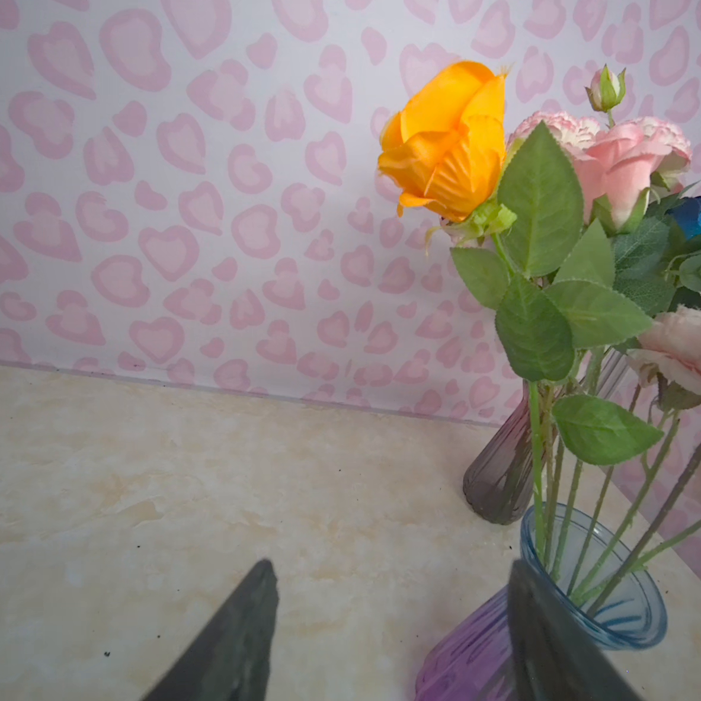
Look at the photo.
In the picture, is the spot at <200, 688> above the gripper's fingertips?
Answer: no
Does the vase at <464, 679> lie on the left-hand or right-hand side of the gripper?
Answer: right
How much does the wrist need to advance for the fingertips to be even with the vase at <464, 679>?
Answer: 113 mm
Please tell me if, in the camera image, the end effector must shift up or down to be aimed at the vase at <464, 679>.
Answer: down
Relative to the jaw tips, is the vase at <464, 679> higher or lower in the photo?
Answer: lower
